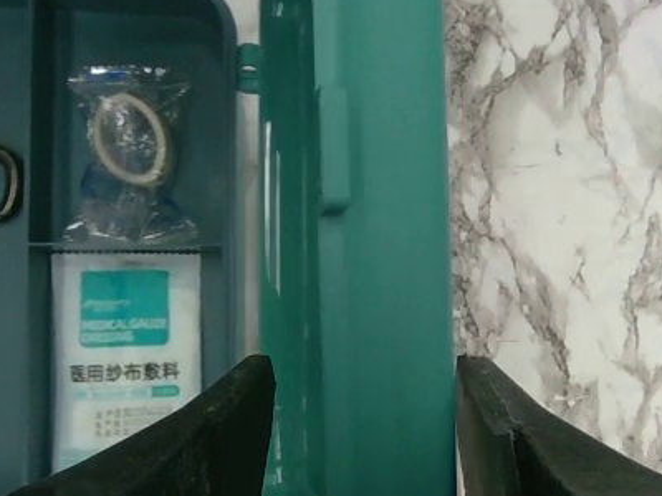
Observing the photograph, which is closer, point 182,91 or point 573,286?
point 182,91

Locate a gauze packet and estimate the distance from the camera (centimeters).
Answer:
(123,382), 27.2 centimeters

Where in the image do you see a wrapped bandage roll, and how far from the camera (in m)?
(126, 151), 0.275 m

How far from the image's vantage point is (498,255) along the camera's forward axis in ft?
1.310

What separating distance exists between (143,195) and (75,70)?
0.063 metres

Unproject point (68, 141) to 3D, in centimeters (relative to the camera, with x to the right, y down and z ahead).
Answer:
(-10.8, -4.4, 28.4)

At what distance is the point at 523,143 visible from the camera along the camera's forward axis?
0.408 m

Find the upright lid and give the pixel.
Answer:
(358, 134)

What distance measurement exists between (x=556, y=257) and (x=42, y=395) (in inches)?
11.64

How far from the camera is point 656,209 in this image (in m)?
0.410

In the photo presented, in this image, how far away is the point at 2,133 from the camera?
283 mm

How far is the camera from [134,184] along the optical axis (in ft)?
0.895

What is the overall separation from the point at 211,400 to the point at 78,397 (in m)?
0.181

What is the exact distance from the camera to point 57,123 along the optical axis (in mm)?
285

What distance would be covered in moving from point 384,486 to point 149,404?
185mm

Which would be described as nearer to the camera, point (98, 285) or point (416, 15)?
point (416, 15)

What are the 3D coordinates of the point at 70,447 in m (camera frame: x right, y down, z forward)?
(-0.104, 0.080, 0.268)

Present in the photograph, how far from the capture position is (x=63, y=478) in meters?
0.083

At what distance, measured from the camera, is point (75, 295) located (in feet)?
0.906
